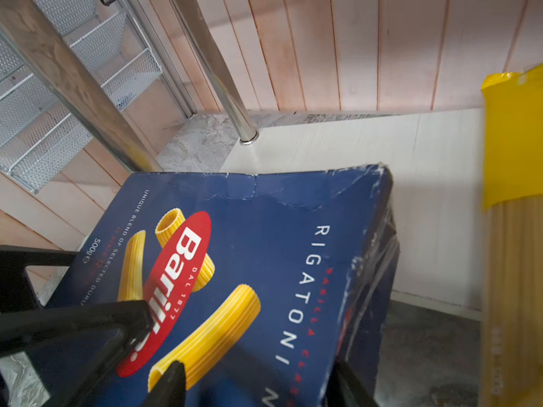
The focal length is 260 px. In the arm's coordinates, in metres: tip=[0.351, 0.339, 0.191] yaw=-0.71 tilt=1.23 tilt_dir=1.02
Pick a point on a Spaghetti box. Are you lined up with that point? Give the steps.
Spaghetti box: pixel (258, 262)
Where the gripper would land if lowered vertically: (246, 373)
Gap right in the picture ≈ 0.008 m
Gap up in the picture ≈ 0.041 m
Picture right, in the arm's axes = (cos(yaw), sin(yaw)) = (cos(-0.71), sin(-0.71)) = (0.758, -0.652)
Picture up, in the arm's axes = (-sin(yaw), cos(yaw)) = (0.652, 0.758)
Move = gap right * picture right + gap up * picture up = 0.008 * (0.758, -0.652) + 0.041 * (0.652, 0.758) = (0.033, 0.026) m
Target = tip + move = (0.351, 0.339) + (0.033, 0.026) = (0.384, 0.365) m
Distance to move = sqrt(0.033^2 + 0.026^2) = 0.042 m
Lined up (within 0.02 m)? 0.042 >= 0.02, so no
